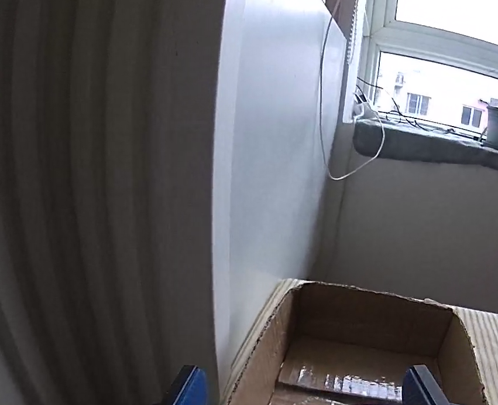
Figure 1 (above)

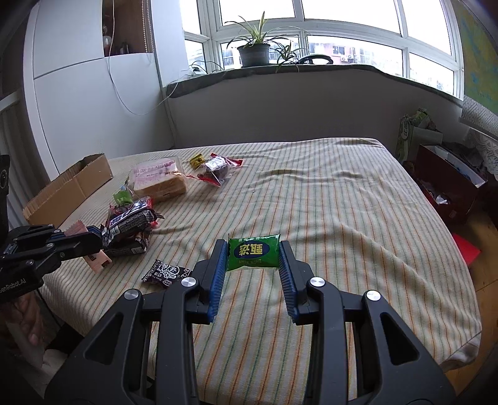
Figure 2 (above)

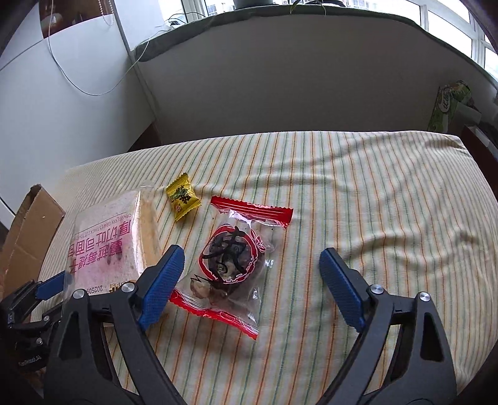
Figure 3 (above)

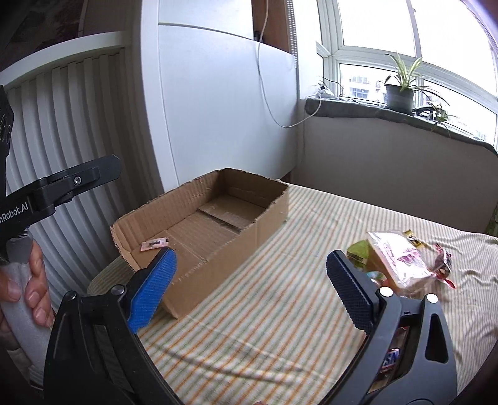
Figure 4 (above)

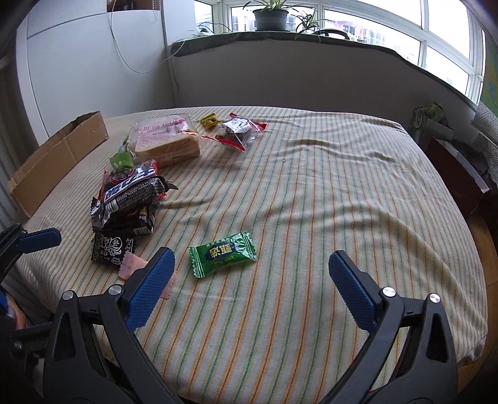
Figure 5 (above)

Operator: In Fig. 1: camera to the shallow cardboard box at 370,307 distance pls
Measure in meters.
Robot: roughly 0.321 m
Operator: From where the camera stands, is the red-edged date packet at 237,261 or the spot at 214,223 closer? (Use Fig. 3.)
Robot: the red-edged date packet at 237,261
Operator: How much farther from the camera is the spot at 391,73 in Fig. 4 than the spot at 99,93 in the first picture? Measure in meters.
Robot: 0.652 m
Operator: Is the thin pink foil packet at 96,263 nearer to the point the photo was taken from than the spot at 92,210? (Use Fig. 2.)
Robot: yep
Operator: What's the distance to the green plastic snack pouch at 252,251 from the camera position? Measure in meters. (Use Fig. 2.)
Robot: roughly 0.113 m
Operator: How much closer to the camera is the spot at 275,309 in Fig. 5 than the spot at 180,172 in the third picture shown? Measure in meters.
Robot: 0.089 m
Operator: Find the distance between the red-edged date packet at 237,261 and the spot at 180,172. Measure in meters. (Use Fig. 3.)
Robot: roughly 0.131 m
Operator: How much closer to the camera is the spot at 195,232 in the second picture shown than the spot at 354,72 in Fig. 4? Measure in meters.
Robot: 0.860 m
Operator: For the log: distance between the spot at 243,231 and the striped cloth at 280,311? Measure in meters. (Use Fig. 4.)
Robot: roughly 0.104 m
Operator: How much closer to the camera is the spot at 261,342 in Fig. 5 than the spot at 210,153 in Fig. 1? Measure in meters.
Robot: 0.119 m
